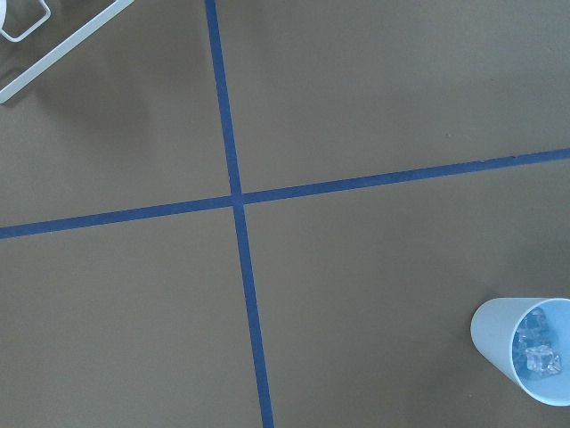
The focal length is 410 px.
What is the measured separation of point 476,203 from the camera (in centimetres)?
38.9

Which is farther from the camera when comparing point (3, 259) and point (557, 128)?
point (557, 128)

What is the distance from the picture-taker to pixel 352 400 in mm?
375

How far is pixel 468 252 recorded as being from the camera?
38.6cm

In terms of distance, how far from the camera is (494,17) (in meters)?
0.401

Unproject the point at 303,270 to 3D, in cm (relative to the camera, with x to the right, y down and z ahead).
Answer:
(1.6, 5.0, 38.0)

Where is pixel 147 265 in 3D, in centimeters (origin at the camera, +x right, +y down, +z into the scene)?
(-12.5, 4.4, 37.5)

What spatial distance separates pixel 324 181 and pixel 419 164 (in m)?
0.091

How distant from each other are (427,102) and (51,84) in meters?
0.351

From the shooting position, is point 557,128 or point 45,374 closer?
point 45,374

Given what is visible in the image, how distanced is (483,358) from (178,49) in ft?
1.320

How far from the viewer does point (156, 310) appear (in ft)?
1.222

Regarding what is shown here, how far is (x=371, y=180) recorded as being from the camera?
38.7 cm

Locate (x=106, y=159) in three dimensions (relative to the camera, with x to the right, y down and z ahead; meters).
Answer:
(-0.164, -0.052, 0.379)

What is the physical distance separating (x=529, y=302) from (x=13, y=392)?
1.436 feet

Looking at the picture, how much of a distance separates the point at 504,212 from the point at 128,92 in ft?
1.208

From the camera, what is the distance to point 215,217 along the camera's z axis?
1.245ft

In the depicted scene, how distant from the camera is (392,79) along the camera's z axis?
1.290 ft

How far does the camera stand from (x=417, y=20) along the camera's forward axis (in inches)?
15.66

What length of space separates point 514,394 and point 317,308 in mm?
199
